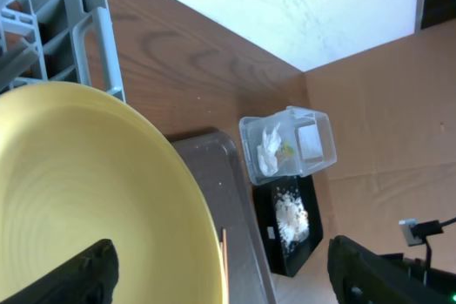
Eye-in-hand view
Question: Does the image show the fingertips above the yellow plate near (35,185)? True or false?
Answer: false

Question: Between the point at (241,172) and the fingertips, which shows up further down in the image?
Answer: the fingertips

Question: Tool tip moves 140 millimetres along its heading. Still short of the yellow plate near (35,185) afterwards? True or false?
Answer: false

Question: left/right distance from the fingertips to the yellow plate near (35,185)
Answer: left: 10.7 centimetres

